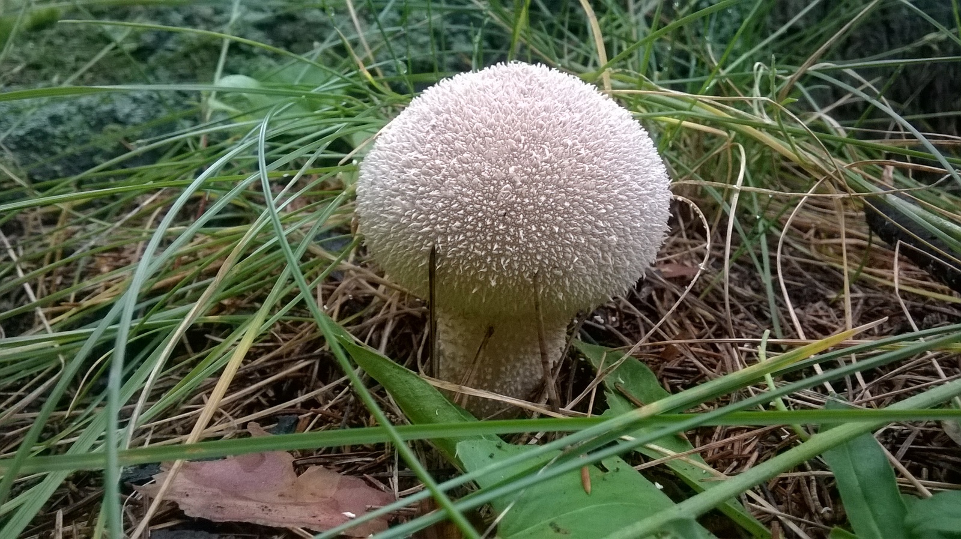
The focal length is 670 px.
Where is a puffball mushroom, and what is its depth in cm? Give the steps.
Location: (512, 215)
Edge pixels: (466, 406), (550, 68)
Size in pixels = √((550 - 466)² + (406 - 68)²) = 348 px
True size ≈ 5.6 cm
Distance = focal length · true size / size in pixels = 670 · 5.6 / 348 = 10.8 cm
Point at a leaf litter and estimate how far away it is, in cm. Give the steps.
Location: (272, 493)
Edge pixels: (137, 487), (389, 502)
Size in pixels = √((389 - 137)² + (502 - 487)²) = 252 px
True size ≈ 3.8 cm
Distance = focal length · true size / size in pixels = 670 · 3.8 / 252 = 10.1 cm
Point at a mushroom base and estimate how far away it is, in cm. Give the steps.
Location: (495, 356)
Edge pixels: (440, 359), (560, 353)
Size in pixels = √((560 - 440)² + (359 - 353)²) = 120 px
True size ≈ 2.3 cm
Distance = focal length · true size / size in pixels = 670 · 2.3 / 120 = 12.8 cm
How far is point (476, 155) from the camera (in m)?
0.102
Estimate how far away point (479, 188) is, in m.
0.101
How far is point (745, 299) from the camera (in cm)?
16.0
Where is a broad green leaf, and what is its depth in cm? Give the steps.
Location: (651, 393)
Edge pixels: (579, 341), (754, 535)
Size in pixels = √((754 - 579)² + (535 - 341)²) = 261 px
True size ≈ 4.5 cm
Distance = focal length · true size / size in pixels = 670 · 4.5 / 261 = 11.6 cm
